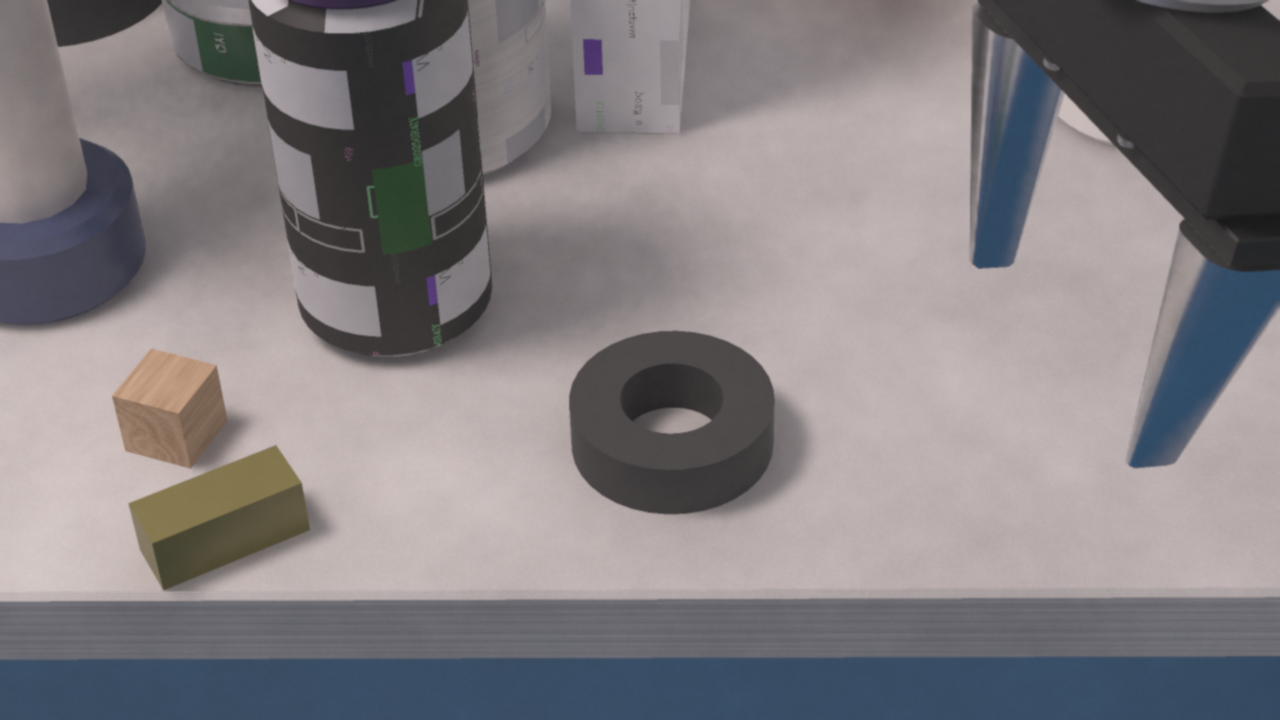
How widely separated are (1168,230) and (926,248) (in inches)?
3.36

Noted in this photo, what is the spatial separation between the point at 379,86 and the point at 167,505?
5.44 inches

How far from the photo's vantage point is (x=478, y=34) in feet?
2.461

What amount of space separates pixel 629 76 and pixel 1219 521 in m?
0.271

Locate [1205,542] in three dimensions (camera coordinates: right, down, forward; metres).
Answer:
(0.168, 0.054, 0.652)

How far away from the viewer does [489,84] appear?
76.5 cm

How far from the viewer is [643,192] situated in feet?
2.581

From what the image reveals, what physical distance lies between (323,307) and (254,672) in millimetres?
1040

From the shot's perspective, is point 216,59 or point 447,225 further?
point 216,59

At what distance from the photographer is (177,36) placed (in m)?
0.842

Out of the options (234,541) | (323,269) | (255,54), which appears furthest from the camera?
(255,54)

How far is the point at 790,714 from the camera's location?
5.429ft

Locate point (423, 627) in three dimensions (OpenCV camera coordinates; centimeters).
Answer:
(-6.4, 8.0, 65.2)

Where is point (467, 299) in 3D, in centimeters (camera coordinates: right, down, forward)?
(-5.6, -2.0, 71.6)

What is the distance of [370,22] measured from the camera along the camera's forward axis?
63.3 cm

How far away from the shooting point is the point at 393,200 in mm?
673

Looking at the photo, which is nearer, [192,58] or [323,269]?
[323,269]

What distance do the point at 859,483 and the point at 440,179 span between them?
16.0 centimetres

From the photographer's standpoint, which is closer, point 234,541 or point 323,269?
point 234,541

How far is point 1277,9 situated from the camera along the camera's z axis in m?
0.868

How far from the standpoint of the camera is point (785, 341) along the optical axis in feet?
2.376

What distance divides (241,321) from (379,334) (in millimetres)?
58

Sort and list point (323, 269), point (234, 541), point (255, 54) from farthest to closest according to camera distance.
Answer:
point (255, 54) > point (323, 269) > point (234, 541)
